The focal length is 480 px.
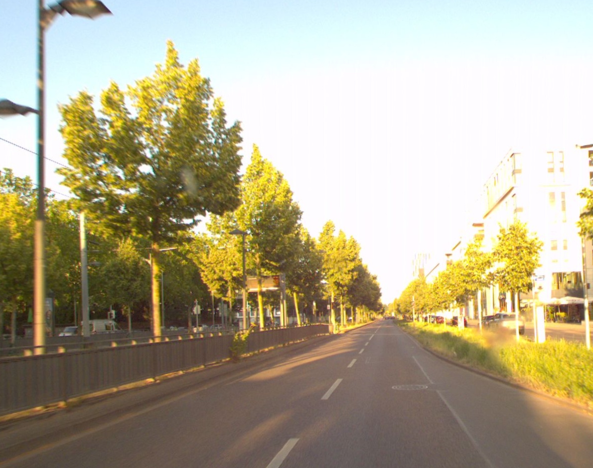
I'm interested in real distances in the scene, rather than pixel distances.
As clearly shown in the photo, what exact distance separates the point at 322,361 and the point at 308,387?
21.2ft

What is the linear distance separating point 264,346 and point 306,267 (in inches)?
460

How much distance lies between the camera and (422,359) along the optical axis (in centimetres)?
1656

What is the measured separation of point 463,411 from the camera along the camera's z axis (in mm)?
6907

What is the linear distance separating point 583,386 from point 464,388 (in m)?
2.42

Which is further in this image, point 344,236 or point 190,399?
point 344,236

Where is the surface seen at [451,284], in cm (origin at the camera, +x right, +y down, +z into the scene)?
(1316, 411, 3918)

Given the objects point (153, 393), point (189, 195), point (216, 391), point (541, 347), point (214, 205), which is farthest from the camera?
point (541, 347)

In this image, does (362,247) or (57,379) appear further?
(362,247)

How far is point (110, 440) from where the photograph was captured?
630 cm

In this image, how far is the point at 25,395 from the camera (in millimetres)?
7186

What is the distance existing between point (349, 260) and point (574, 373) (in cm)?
4080

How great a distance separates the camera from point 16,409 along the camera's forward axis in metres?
6.88

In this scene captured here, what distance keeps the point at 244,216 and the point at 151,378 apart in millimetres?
11888

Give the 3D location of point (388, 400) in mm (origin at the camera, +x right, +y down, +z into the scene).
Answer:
(1660, 2914, 8181)

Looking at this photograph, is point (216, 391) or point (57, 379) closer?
point (57, 379)

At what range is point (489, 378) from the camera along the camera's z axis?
10.5 m

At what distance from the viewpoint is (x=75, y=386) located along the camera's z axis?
8.21 meters

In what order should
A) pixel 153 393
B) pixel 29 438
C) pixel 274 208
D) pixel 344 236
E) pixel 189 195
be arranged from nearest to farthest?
pixel 29 438 → pixel 153 393 → pixel 189 195 → pixel 274 208 → pixel 344 236

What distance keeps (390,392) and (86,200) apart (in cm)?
782

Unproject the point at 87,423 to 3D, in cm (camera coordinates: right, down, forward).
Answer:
(-289, 269, 713)

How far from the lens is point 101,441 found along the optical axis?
630 cm

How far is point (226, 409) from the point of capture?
8076 mm
